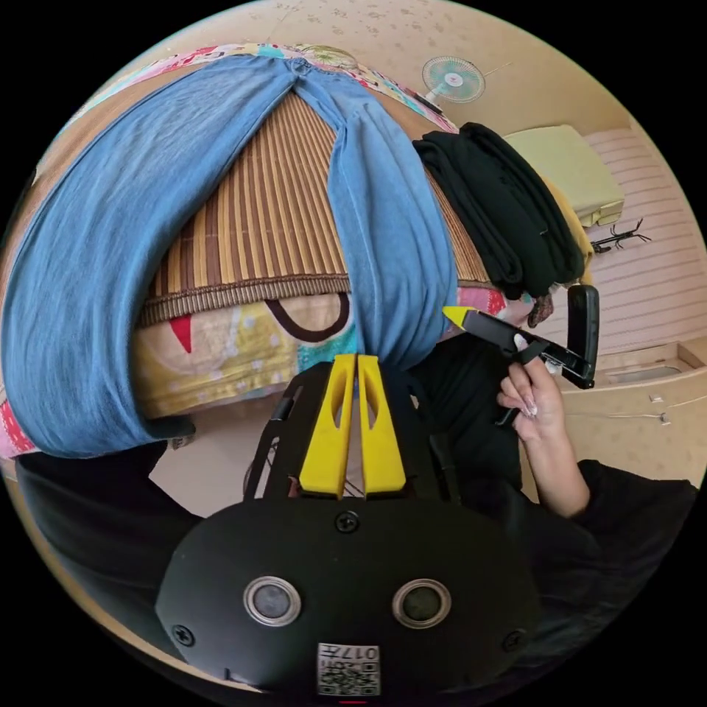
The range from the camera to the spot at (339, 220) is 0.144 m.
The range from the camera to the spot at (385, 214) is 0.165 m.
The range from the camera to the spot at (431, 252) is 0.186 m.
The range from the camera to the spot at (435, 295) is 0.194 m.
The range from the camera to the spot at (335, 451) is 0.071 m.
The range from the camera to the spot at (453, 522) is 0.045 m.
